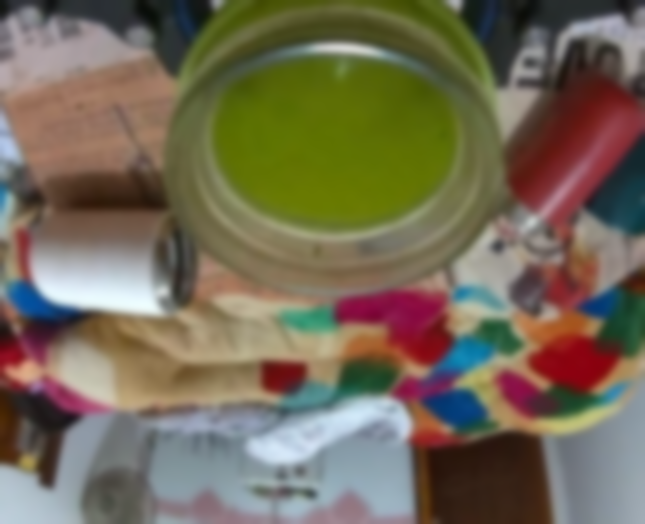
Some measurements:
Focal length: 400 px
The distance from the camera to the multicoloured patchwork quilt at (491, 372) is 75 centimeters.
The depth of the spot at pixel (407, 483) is 177 centimeters.
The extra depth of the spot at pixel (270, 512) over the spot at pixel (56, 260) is 148 centimeters.
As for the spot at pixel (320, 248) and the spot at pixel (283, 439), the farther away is the spot at pixel (283, 439).
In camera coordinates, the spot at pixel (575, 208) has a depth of 23 centimeters.
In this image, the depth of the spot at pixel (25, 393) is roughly 93 centimeters.
